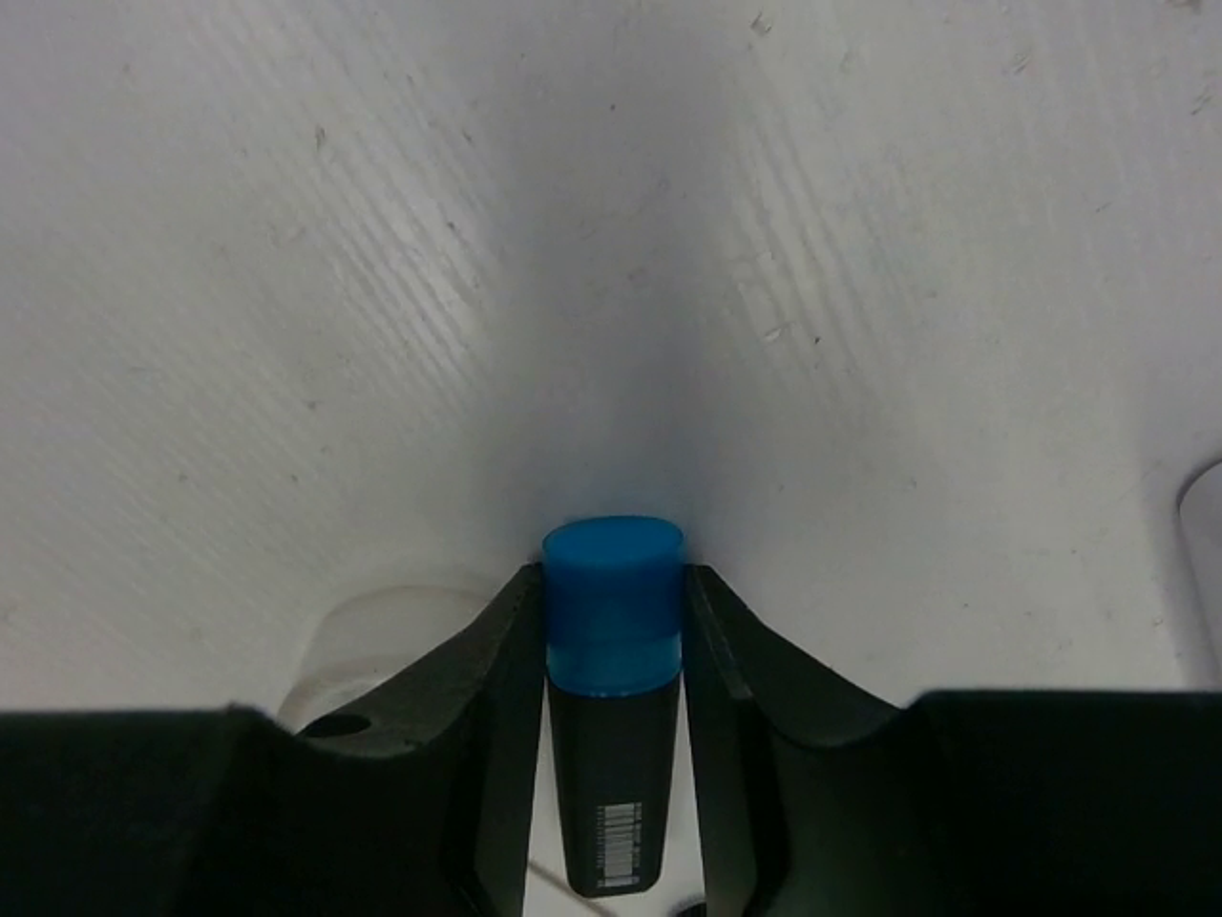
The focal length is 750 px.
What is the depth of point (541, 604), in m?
0.130
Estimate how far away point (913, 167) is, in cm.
10.9
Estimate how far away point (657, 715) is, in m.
0.143
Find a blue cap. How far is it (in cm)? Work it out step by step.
Pixel: (613, 572)
Edges: (612, 518), (612, 696)
Size in the image = 696 - 518 = 178 px
Actual size ~ 3.2 cm
Depth = focal length * actual size / size in the image = 750 * 3.2 / 178 = 13.5 cm
